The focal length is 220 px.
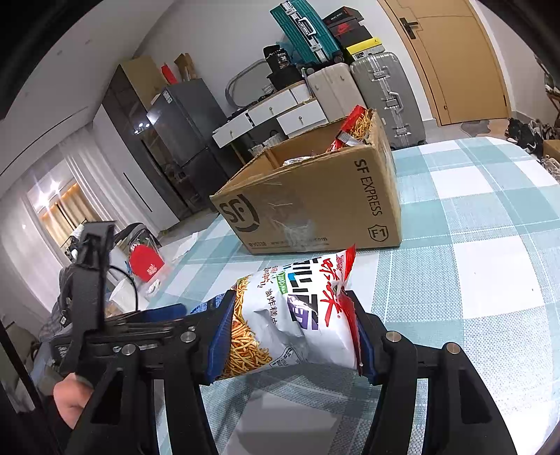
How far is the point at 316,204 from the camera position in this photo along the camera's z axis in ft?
0.72

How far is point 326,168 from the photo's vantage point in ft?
0.61

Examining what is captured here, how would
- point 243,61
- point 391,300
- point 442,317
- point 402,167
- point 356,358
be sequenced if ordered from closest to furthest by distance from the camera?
point 356,358 → point 442,317 → point 391,300 → point 402,167 → point 243,61

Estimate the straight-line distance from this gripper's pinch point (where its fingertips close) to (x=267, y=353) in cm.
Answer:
3.9

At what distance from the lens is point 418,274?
0.18 m

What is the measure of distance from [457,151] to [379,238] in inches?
10.89

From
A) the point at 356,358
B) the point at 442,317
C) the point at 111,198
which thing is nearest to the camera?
the point at 356,358

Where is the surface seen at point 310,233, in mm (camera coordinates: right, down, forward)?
(26, -10, 252)

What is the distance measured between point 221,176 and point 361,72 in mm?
1841

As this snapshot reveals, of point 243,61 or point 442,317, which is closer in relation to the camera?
point 442,317

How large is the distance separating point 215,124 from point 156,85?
47.46 inches

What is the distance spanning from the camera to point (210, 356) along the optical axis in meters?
0.07

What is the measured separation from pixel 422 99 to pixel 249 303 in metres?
2.46

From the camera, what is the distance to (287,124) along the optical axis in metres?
1.74

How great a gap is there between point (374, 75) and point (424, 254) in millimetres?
1705

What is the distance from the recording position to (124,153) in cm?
257.0

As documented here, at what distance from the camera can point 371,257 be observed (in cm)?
22.9

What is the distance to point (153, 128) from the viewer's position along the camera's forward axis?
2168mm

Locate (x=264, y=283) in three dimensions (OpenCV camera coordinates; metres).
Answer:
(-0.012, 0.022, 0.110)

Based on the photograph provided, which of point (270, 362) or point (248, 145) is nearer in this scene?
point (270, 362)

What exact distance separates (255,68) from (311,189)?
2404 millimetres

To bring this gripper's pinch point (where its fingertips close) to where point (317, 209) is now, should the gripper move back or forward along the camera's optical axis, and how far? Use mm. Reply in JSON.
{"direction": "forward", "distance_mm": 92}

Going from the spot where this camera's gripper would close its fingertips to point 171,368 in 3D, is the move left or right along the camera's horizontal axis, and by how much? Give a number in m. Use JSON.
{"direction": "left", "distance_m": 0.040}

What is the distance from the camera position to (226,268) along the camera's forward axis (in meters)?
0.38

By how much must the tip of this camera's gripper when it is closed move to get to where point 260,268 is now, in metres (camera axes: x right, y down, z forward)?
(-0.043, 0.005, 0.197)

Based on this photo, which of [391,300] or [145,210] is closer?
[391,300]

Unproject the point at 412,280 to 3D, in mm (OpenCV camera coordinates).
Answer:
(121, 38, 180)
